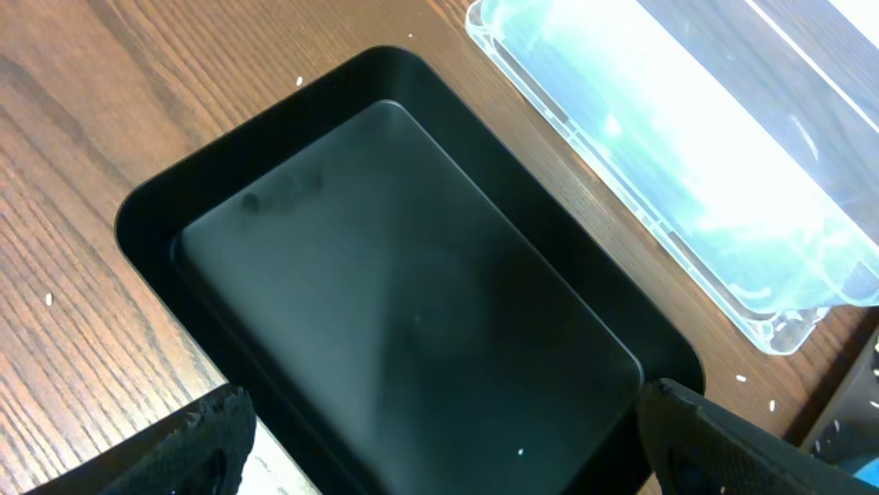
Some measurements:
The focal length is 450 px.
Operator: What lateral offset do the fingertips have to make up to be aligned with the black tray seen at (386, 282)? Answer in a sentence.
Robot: Compared with the fingertips, the black tray sits off to the side by 32 millimeters left.
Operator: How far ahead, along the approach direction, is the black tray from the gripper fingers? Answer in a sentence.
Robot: The along-axis distance from the fingertips to the black tray works out to 152 millimeters.
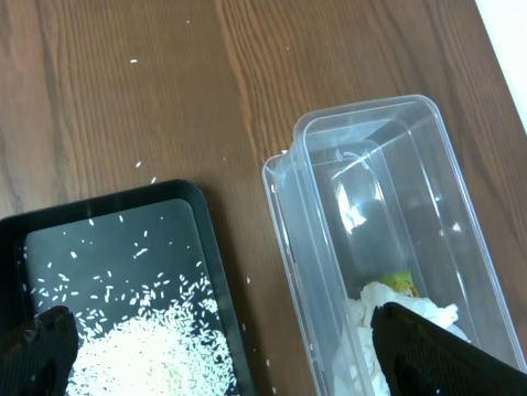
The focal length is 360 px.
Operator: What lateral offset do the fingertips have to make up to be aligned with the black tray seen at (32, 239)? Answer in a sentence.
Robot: Compared with the fingertips, the black tray sits off to the side by 172 millimeters left.
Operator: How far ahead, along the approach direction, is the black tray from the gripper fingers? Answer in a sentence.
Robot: The along-axis distance from the fingertips to the black tray works out to 203 millimeters.
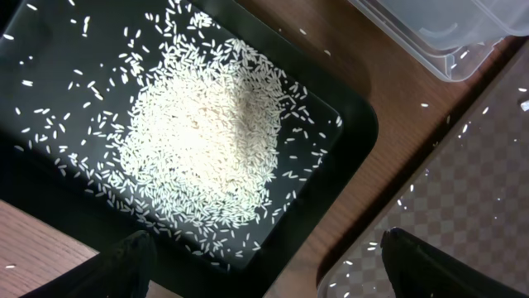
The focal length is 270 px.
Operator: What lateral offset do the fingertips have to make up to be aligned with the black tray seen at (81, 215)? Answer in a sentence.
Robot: Compared with the fingertips, the black tray sits off to the side by 136 millimeters left.
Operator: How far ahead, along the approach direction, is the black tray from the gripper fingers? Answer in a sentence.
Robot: The along-axis distance from the fingertips to the black tray works out to 83 millimeters.
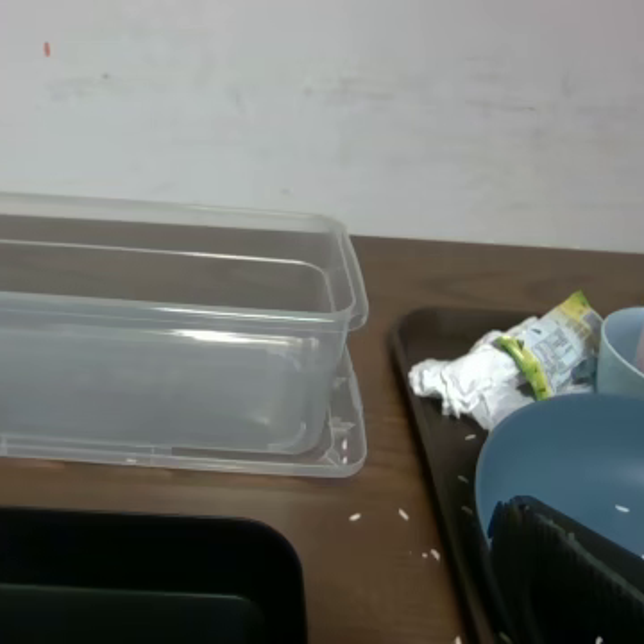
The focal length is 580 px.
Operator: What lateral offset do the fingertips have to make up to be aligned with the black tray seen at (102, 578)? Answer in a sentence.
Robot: Compared with the fingertips, the black tray seen at (102, 578) sits off to the side by 59 millimeters left.
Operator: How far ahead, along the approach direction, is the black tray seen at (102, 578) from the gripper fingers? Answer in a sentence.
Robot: The along-axis distance from the fingertips to the black tray seen at (102, 578) works out to 108 millimeters.
